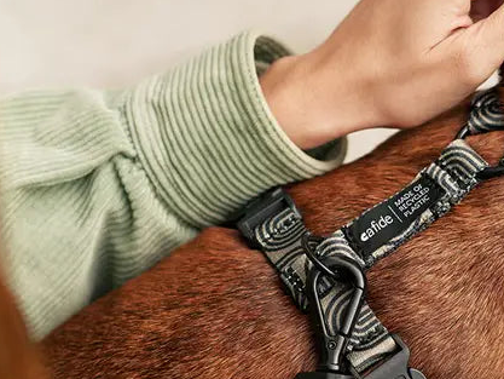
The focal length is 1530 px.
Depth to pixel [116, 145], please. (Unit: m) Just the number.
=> 0.704
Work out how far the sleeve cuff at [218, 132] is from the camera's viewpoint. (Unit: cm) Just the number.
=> 70.4
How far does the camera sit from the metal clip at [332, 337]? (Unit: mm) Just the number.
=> 645
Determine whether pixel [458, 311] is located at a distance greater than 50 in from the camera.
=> No.
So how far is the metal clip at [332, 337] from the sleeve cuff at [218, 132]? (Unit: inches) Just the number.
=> 4.9
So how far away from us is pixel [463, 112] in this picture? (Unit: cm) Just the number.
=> 70.3
